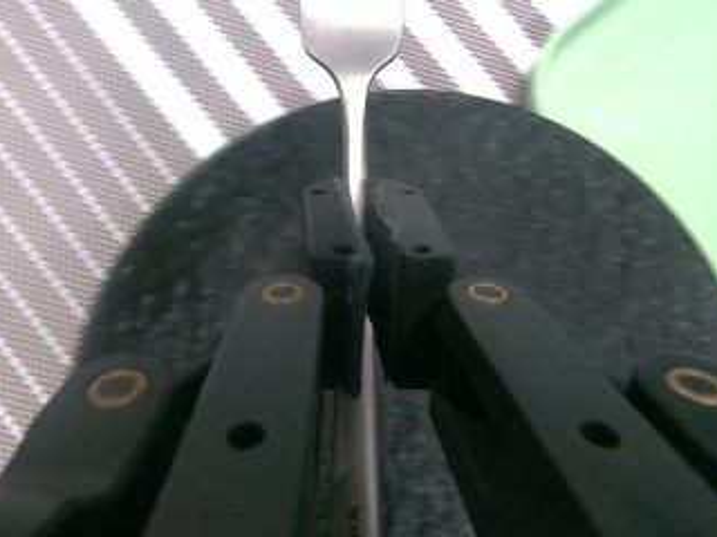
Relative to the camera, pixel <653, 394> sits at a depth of 6.4 centimeters.
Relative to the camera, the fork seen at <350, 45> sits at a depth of 12.5 centimeters.
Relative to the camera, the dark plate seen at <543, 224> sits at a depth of 16.2 centimeters.
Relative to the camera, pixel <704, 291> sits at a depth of 16.2 centimeters.
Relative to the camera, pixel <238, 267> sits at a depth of 14.6 centimeters.
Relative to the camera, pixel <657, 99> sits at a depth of 18.8 centimeters.
